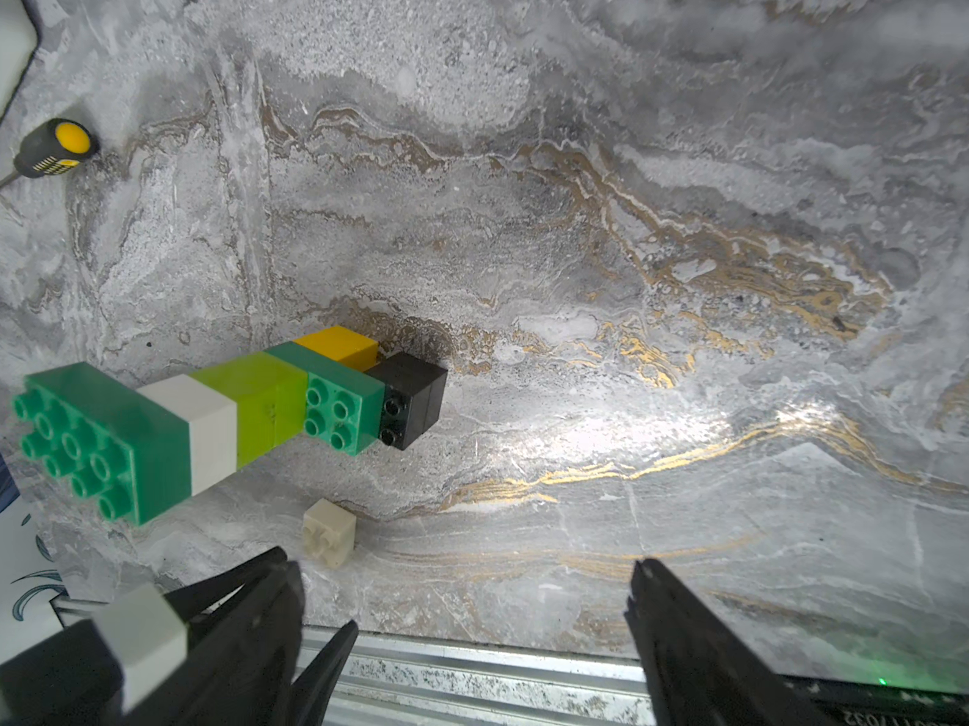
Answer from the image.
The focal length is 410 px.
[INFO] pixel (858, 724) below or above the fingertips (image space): Below.
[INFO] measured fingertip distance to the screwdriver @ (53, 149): 15.7 inches.
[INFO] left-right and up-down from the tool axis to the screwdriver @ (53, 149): 11.8 inches to the left, 3.1 inches up.
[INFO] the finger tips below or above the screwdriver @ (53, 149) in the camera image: Below.
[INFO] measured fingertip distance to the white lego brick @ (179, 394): 5.7 inches.
